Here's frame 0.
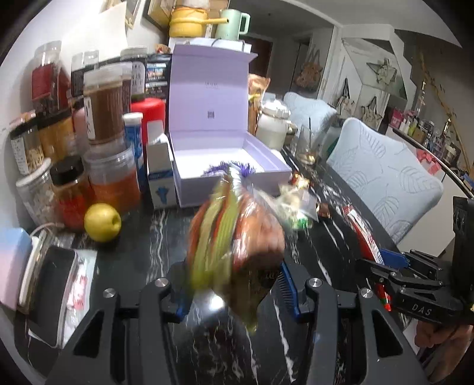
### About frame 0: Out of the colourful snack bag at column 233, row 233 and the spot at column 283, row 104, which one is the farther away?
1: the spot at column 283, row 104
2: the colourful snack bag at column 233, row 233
1

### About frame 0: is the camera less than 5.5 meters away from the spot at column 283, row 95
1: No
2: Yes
2

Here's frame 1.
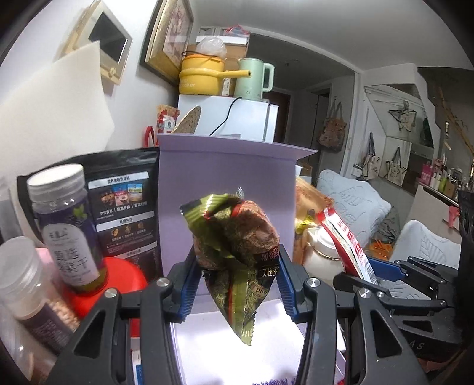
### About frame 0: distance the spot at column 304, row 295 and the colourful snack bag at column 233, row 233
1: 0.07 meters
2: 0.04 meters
2

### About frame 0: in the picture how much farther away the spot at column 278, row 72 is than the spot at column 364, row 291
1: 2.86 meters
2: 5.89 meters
1

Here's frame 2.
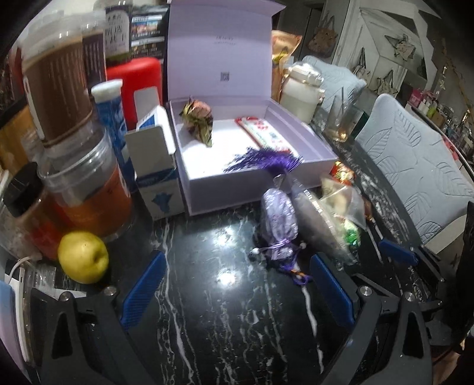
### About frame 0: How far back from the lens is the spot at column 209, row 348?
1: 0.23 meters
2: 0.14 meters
2

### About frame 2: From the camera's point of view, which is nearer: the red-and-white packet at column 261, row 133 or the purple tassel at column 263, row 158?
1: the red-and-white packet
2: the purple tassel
2

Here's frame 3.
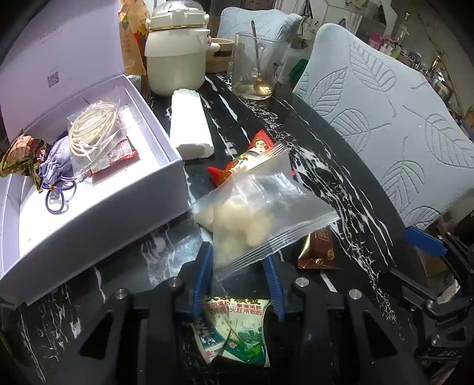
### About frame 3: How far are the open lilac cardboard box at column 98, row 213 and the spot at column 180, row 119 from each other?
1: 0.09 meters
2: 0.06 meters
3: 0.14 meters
3

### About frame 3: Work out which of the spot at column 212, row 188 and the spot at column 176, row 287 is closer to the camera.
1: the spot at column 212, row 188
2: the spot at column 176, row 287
2

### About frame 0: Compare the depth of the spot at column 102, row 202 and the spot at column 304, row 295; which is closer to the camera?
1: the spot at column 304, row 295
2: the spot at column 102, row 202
1

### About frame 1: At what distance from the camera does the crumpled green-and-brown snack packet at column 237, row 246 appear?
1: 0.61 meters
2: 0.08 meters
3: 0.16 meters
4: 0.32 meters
2

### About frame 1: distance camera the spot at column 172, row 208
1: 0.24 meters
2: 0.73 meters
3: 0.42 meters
1

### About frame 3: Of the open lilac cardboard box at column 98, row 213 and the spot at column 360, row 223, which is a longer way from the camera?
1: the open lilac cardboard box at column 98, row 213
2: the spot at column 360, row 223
2

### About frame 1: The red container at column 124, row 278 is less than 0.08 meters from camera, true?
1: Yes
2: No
2

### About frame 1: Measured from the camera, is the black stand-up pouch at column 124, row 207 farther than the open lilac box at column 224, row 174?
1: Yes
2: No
2

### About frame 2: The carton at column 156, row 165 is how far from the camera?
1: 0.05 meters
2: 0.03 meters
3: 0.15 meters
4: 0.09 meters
3

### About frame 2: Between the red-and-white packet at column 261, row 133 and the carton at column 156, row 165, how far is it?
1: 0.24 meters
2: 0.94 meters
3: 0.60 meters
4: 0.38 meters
1

